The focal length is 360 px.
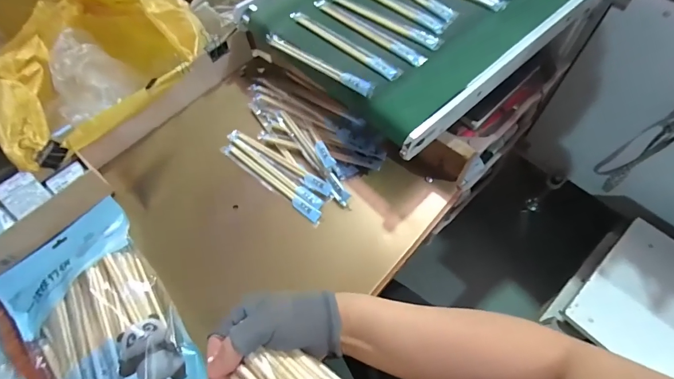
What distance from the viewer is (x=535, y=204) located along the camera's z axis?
1091 millimetres

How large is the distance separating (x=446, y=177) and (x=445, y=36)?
22.6 cm

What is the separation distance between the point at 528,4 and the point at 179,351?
0.742m

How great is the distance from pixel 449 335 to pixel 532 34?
1.658 feet

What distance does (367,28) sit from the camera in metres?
0.599

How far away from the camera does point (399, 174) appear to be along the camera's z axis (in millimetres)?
598

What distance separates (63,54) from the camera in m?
0.668

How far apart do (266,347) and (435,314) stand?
0.147 m

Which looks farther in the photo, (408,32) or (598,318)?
(598,318)

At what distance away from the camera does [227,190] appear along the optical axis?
586 mm

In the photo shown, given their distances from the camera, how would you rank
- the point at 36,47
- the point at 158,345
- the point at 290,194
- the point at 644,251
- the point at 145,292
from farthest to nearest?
1. the point at 644,251
2. the point at 36,47
3. the point at 290,194
4. the point at 145,292
5. the point at 158,345

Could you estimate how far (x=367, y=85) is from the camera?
52.6cm

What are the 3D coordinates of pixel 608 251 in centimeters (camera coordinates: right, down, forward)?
(60.7, 13.8, 80.6)

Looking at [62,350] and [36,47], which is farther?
[36,47]

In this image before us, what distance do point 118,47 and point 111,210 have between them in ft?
1.583

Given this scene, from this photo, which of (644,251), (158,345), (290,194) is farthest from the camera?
(644,251)

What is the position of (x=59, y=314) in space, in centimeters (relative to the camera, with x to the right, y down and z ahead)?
(-35.6, 16.1, 46.4)

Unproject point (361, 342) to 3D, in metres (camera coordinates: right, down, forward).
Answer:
(0.021, 0.134, 0.316)

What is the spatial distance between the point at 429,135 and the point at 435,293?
545mm

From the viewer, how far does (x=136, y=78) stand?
787 millimetres

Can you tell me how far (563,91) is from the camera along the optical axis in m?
0.860

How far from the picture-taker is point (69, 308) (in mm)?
466

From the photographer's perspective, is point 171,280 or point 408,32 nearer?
point 171,280
